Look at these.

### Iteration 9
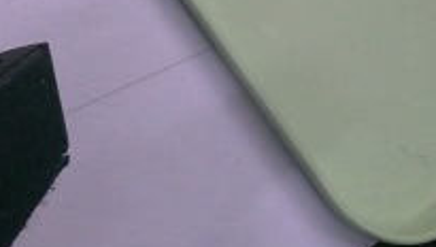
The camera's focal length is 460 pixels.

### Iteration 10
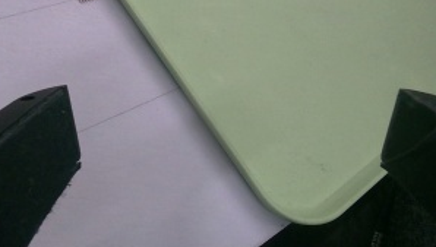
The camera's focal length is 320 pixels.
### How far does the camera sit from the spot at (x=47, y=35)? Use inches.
7.7 inches

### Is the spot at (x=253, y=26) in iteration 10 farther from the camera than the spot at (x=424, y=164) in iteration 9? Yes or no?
yes

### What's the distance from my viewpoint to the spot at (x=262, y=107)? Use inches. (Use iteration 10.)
8.3 inches

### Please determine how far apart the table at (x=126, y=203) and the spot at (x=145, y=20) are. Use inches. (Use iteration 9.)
3.2 inches

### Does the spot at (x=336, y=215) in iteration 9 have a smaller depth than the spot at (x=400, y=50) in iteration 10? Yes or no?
yes

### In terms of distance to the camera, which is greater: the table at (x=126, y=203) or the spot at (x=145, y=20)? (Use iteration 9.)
the spot at (x=145, y=20)

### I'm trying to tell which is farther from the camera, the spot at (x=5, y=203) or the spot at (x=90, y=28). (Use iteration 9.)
the spot at (x=90, y=28)

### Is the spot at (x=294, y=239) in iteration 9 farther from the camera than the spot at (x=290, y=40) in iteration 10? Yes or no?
no

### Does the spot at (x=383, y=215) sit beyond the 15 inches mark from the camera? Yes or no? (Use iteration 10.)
no

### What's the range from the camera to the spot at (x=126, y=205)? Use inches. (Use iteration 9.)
6.8 inches

